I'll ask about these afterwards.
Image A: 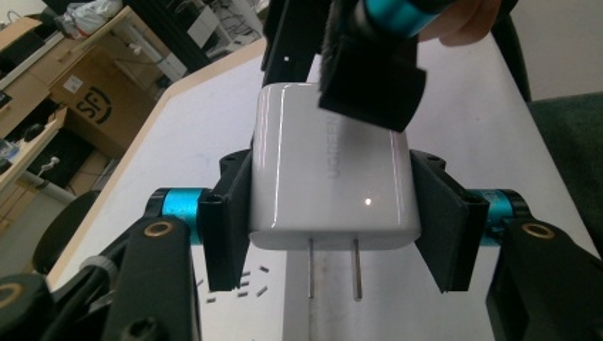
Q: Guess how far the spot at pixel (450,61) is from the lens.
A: 270 millimeters
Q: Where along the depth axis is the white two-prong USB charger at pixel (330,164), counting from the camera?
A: 91 millimeters
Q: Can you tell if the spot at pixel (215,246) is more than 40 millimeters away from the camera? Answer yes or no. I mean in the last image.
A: yes
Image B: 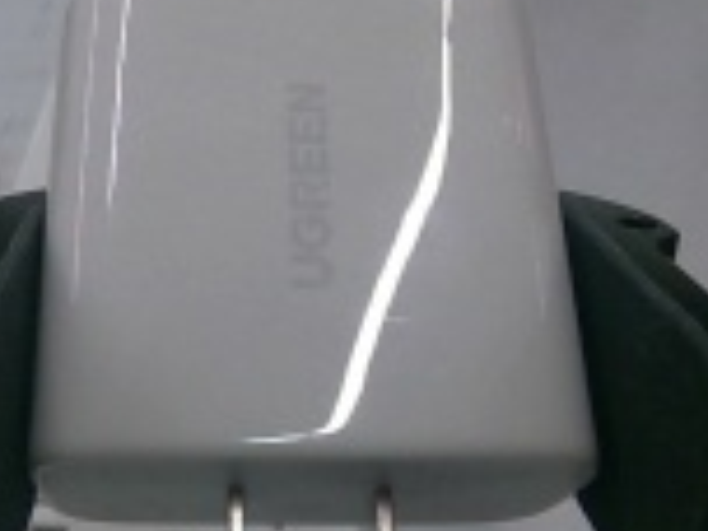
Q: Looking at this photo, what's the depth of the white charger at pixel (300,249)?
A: 93 millimeters
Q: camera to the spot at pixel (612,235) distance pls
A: 97 millimeters
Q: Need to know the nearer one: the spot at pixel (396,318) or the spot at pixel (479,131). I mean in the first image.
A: the spot at pixel (396,318)
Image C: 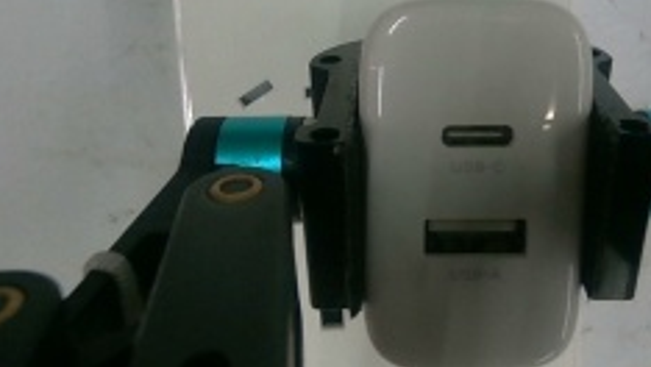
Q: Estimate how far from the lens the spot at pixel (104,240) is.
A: 171 millimeters
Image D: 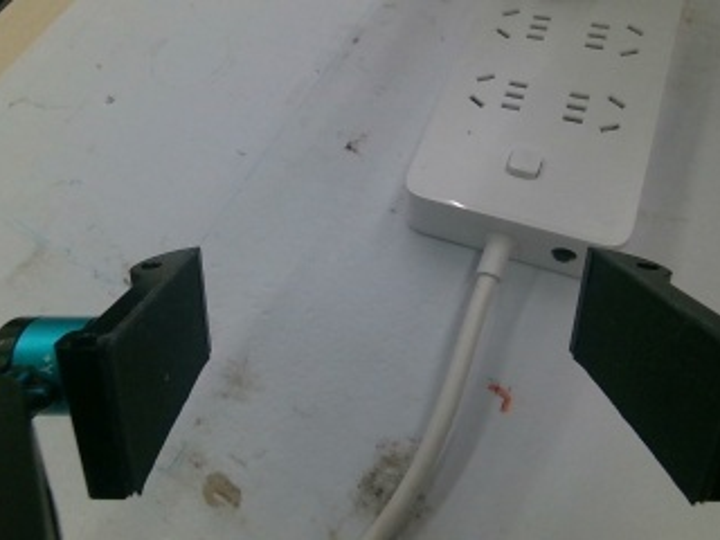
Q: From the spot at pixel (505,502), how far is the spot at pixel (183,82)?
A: 272 millimeters
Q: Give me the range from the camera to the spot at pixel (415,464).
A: 173 millimeters
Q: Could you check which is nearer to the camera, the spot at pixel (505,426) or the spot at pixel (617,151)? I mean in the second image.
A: the spot at pixel (505,426)
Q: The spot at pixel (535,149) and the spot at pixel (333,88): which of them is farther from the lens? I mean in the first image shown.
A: the spot at pixel (535,149)
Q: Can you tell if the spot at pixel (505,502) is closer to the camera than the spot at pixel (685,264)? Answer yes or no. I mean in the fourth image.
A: yes
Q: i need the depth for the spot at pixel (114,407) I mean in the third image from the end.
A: 85 millimeters
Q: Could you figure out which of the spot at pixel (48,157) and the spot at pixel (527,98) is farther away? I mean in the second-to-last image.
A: the spot at pixel (48,157)
